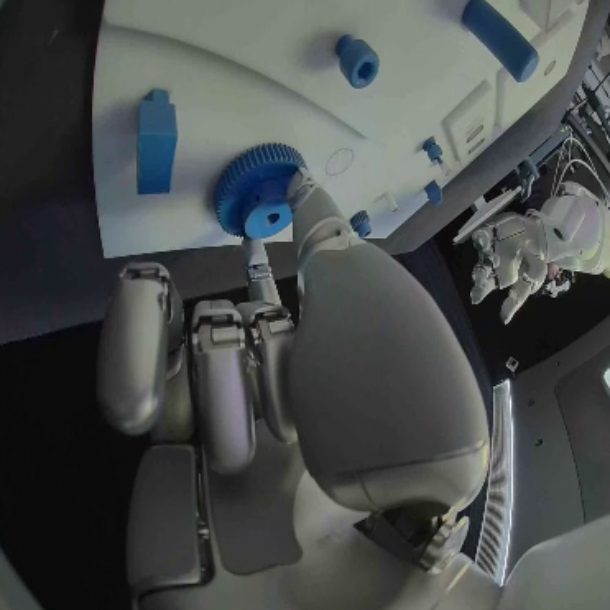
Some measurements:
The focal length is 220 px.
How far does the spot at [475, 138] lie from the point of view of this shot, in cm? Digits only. 17.6
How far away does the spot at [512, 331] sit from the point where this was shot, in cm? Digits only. 207.2
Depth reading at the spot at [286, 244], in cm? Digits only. 25.0
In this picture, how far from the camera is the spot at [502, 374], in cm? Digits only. 216.6
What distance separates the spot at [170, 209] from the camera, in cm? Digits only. 11.1
